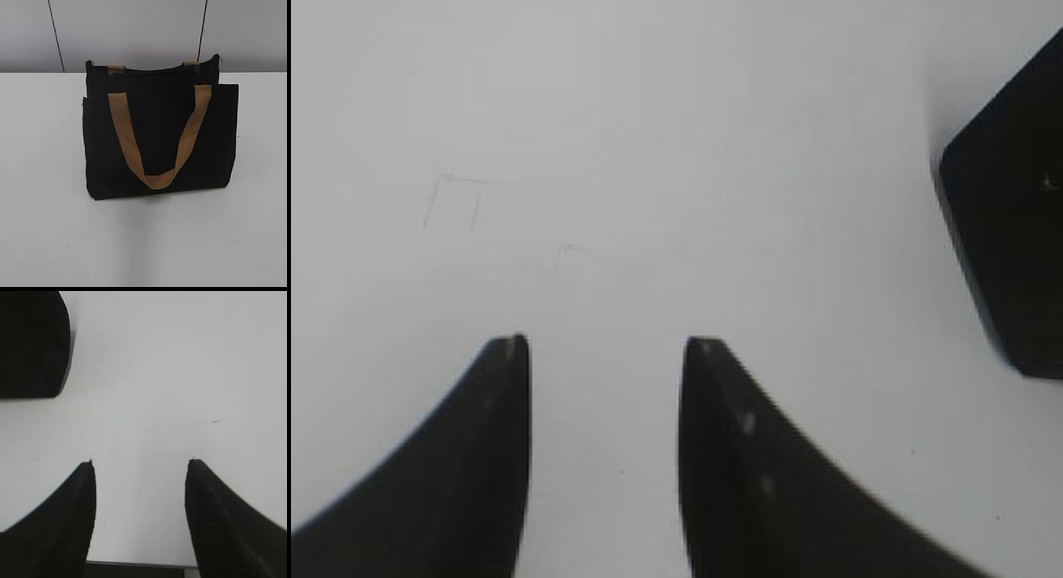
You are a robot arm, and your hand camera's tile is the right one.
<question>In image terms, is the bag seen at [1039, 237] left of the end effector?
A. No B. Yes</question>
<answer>A</answer>
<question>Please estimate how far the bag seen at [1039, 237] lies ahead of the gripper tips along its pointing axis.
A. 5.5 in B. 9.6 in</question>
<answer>B</answer>
